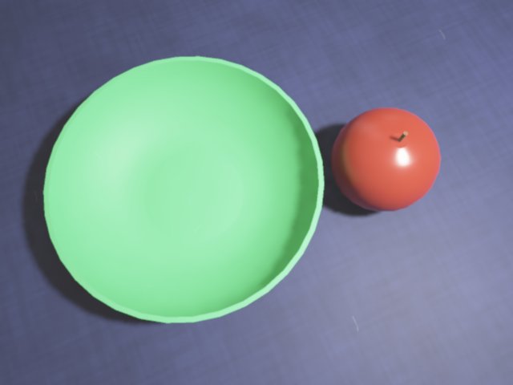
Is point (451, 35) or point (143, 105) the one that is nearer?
point (143, 105)

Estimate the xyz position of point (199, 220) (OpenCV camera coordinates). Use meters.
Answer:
(-0.042, 0.020, 0.288)

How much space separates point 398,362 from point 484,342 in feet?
0.198

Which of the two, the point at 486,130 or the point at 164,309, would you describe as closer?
the point at 164,309

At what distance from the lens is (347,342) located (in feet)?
0.877

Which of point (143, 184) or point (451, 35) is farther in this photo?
point (451, 35)

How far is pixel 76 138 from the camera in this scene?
0.894 feet

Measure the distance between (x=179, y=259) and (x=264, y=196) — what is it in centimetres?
7.6

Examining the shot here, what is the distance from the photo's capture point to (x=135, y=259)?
0.893ft

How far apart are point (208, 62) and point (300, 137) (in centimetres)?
8.4

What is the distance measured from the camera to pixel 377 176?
241 mm

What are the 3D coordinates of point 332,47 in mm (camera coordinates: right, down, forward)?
(64, -122, 334)

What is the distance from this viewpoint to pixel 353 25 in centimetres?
34.1

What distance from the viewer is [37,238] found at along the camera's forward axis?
0.289 metres

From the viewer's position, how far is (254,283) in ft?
0.816

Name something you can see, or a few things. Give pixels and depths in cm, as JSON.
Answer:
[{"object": "bowl", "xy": [183, 189], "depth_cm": 29.5}]

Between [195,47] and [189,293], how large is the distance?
0.204 metres

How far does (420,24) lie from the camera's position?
34.1 cm
